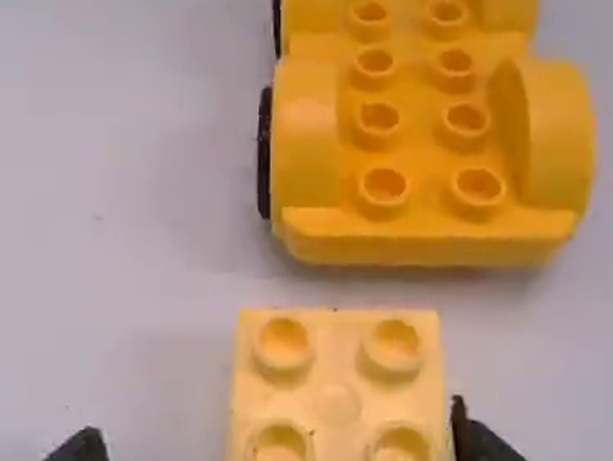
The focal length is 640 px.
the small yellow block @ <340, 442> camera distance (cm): 9.0
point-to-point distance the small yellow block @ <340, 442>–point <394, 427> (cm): 0.8
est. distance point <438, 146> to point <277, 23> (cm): 5.8
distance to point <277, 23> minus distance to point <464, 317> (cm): 3.2
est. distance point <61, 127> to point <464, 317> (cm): 10.4
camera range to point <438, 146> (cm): 12.3
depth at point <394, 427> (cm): 8.8
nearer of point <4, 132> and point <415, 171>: point <415, 171>
